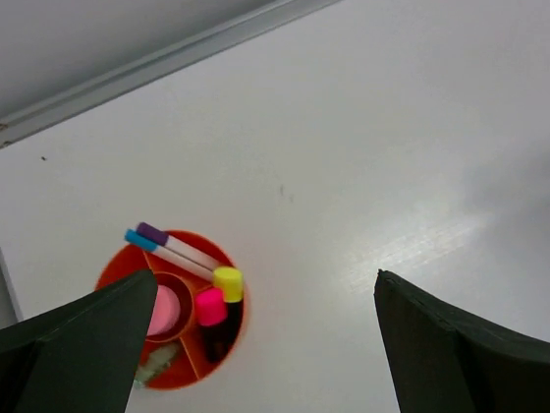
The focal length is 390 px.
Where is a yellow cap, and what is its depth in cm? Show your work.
Location: (228, 277)
Endpoints: (213, 284), (243, 284)
Apparent size = 243 - 213 = 30 px
Actual size ≈ 2.6 cm
Depth = focal length · actual size / apparent size = 390 · 2.6 / 30 = 33.8 cm
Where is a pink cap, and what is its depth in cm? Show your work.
Location: (210, 307)
Endpoints: (195, 311), (224, 303)
Apparent size = √((224 - 195)² + (311 - 303)²) = 30 px
Actual size ≈ 2.6 cm
Depth = focal length · actual size / apparent size = 390 · 2.6 / 30 = 33.8 cm
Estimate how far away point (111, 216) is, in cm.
47.9
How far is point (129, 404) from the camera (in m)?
0.430
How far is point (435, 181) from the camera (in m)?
0.477
